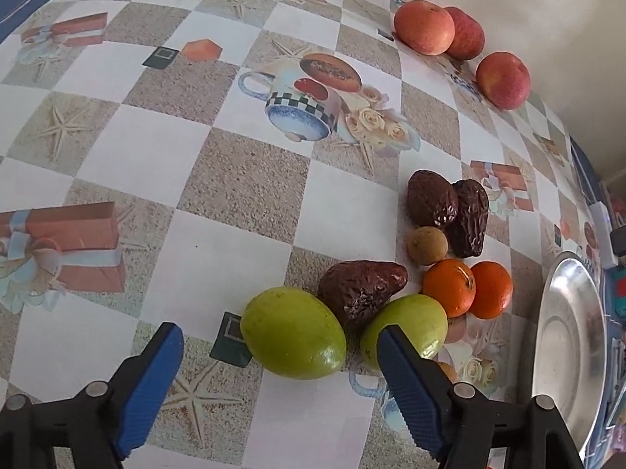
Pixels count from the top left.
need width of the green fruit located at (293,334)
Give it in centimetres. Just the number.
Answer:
3.8
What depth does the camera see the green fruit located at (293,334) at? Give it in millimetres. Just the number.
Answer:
119
